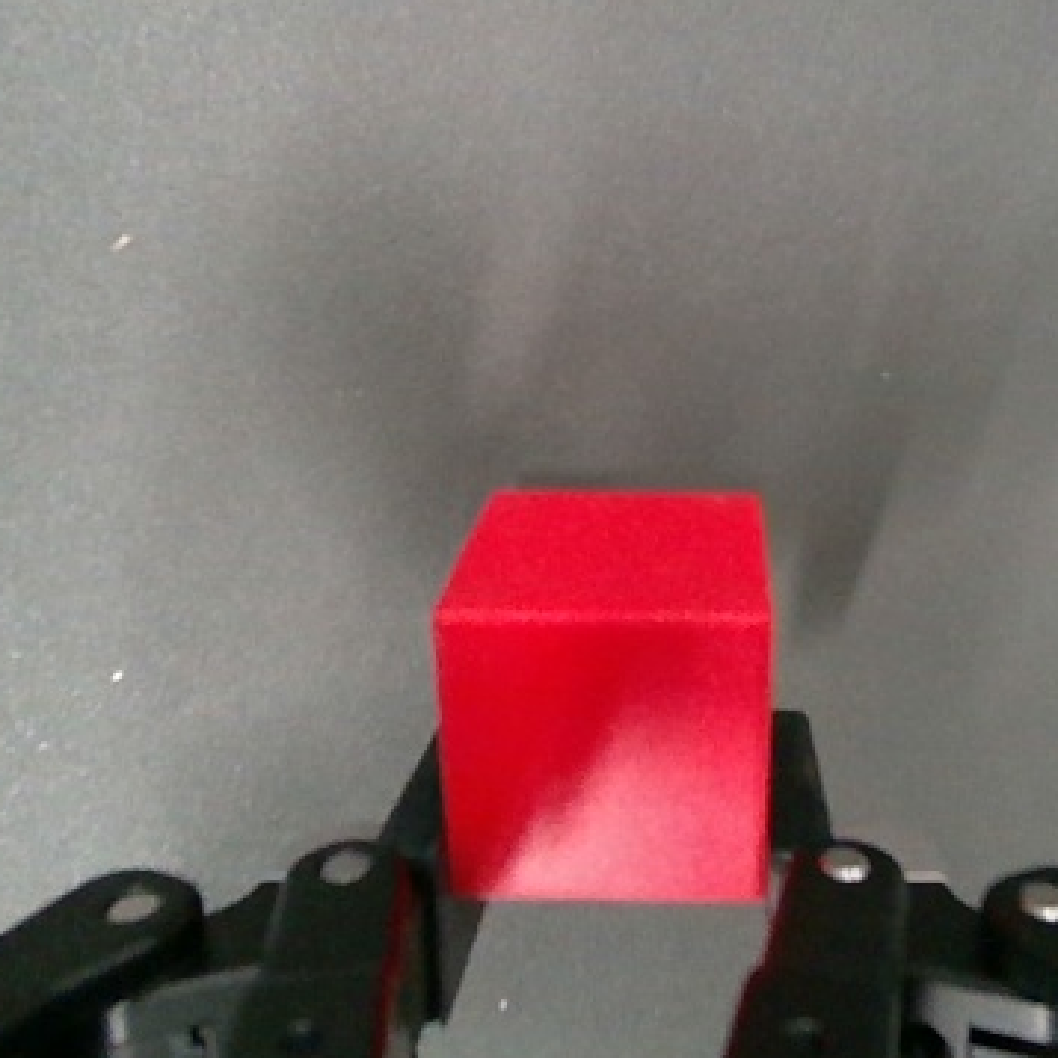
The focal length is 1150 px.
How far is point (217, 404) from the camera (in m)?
0.156
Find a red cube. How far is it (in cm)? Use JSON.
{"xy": [603, 691], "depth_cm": 12.3}
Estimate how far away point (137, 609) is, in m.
0.160
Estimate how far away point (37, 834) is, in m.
0.164
